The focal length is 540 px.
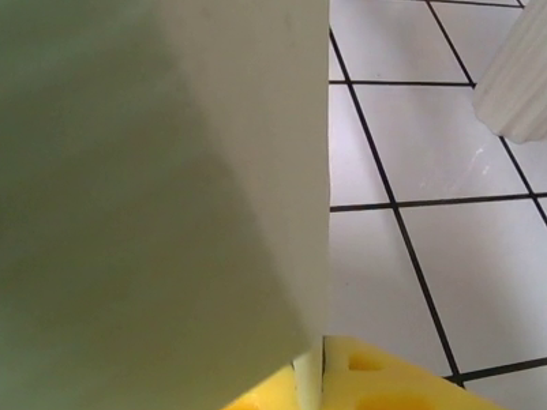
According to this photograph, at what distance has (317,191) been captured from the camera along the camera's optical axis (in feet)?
0.269

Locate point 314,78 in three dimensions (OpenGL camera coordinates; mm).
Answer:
(7, 20, -85)

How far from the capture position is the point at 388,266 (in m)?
0.287

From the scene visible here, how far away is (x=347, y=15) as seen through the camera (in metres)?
0.403

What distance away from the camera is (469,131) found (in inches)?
14.11

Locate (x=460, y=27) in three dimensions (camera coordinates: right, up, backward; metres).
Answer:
(0.153, 0.145, -0.426)

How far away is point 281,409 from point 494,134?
1.107 feet

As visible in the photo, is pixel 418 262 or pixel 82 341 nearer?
pixel 82 341

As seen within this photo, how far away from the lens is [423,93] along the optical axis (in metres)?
0.371

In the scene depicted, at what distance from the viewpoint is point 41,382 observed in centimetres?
5.4

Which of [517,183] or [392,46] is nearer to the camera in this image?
[517,183]

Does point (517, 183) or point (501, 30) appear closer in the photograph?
point (517, 183)

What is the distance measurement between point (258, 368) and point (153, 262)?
2.0 cm

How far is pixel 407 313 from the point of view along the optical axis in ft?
0.897

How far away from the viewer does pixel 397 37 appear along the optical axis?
0.401 m

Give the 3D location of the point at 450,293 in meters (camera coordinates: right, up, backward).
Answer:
(0.094, -0.047, -0.285)

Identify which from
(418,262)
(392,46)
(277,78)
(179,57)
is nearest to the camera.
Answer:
(179,57)

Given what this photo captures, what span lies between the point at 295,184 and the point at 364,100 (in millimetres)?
297

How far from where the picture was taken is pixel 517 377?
0.265m

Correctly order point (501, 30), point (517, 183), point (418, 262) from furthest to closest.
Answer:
1. point (501, 30)
2. point (517, 183)
3. point (418, 262)

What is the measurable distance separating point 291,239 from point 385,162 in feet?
0.887

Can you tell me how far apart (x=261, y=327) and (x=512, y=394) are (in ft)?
0.795

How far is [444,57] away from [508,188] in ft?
0.397
